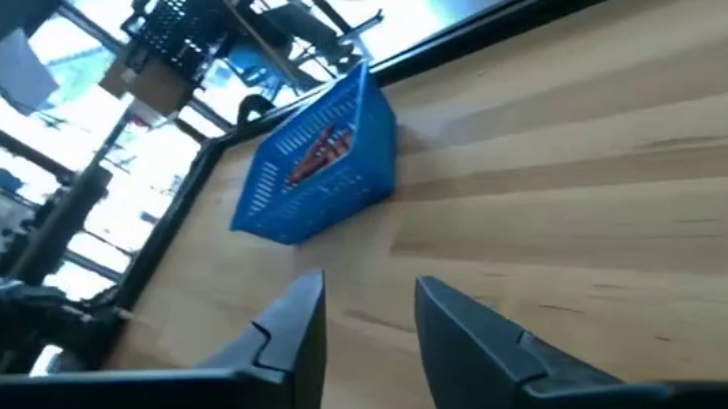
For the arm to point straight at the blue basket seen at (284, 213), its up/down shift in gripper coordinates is 2.7 inches down.
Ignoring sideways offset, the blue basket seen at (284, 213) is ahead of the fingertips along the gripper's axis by 9.4 inches.
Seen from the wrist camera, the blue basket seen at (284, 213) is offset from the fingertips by 2.2 inches to the left.
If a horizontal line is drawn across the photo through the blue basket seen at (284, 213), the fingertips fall below it.
